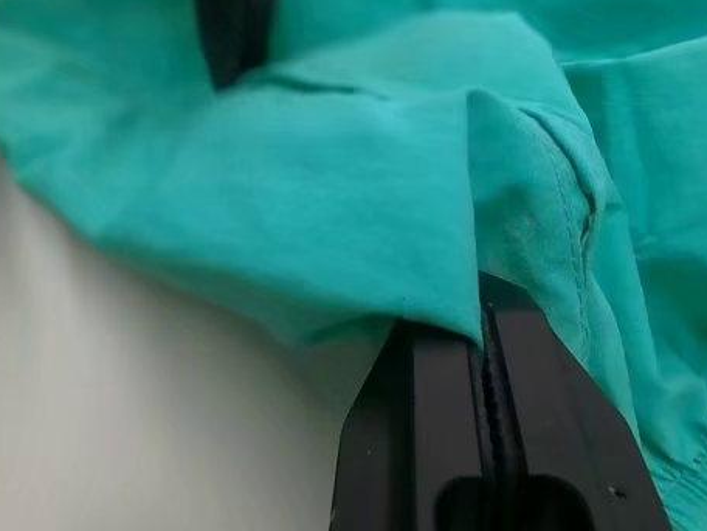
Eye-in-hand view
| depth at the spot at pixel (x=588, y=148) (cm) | 10.7 |
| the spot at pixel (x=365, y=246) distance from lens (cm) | 8.3 |
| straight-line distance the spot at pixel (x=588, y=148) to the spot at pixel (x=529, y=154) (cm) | 1.8 |
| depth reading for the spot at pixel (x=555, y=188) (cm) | 9.6 |
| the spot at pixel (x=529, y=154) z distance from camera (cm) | 9.6 |
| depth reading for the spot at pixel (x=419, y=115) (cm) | 9.5 |
